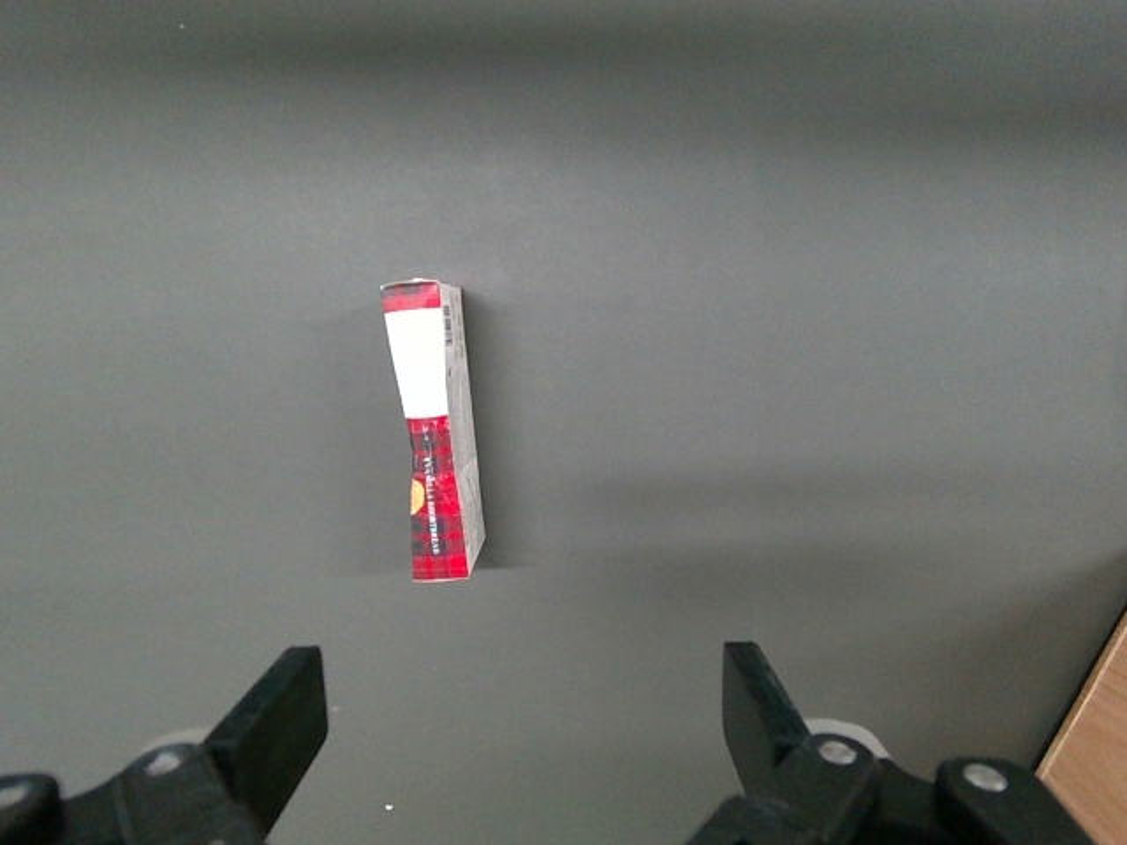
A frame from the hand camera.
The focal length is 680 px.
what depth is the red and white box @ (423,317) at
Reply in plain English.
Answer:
The camera is separated from the red and white box @ (423,317) by 43.7 centimeters.
